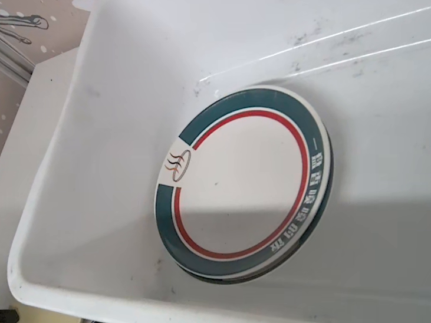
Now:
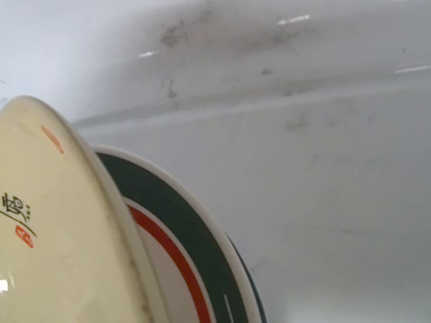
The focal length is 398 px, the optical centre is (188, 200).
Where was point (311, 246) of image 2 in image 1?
[359, 124]
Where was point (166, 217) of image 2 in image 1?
[289, 113]
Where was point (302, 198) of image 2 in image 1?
[357, 104]
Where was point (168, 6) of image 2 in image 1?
[299, 26]
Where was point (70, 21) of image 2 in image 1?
[251, 36]
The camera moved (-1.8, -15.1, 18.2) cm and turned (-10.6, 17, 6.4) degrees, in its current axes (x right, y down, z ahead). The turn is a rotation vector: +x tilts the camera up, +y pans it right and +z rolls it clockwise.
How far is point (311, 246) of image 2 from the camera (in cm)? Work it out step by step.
In image 1: (359, 124)
Lens distortion: small, but non-square pixels can throw off triangulation
Depth: about 16.0 cm
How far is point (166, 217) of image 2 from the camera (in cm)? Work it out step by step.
In image 1: (289, 113)
Lens distortion: small, but non-square pixels can throw off triangulation
Depth: about 16.6 cm
